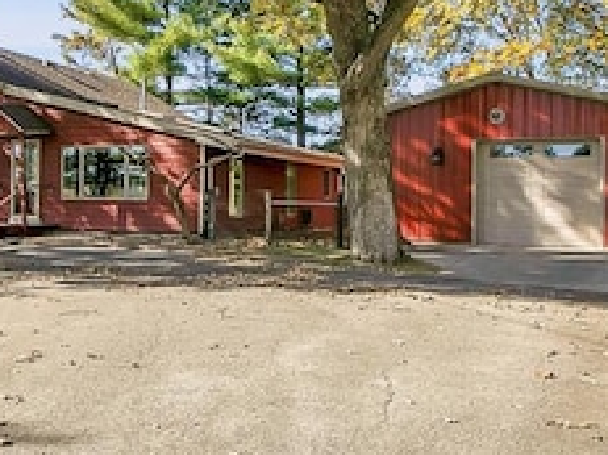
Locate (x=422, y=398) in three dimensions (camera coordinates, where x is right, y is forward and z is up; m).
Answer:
(0.79, 6.11, -1.13)

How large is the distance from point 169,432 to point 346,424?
1040 millimetres

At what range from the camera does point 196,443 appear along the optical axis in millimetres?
5012

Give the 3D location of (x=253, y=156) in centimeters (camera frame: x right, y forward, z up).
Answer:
(-138, 2512, 199)

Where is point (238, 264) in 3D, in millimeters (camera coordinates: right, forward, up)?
(-1047, 14533, -573)

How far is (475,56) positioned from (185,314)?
21168 millimetres

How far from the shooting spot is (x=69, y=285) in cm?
1162

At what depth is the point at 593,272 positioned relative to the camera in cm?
1450

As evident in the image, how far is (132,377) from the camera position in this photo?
648 centimetres

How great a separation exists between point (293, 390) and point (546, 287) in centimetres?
704

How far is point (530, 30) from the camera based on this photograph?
25.2m

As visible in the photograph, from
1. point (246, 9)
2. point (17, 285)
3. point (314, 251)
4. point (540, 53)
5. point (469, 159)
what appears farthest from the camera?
point (246, 9)

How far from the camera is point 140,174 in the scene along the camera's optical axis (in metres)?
22.3

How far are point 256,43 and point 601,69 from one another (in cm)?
1449

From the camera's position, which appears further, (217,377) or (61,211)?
(61,211)

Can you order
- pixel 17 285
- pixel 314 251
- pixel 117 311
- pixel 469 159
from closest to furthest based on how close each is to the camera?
pixel 117 311
pixel 17 285
pixel 314 251
pixel 469 159

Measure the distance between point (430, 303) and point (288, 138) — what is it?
28306 mm

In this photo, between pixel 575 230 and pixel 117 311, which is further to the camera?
pixel 575 230

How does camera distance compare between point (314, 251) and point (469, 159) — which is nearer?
point (314, 251)

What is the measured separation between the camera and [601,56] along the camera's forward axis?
23.8 metres

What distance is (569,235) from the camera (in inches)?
762

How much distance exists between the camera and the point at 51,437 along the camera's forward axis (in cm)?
508

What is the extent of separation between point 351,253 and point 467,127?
19.8ft
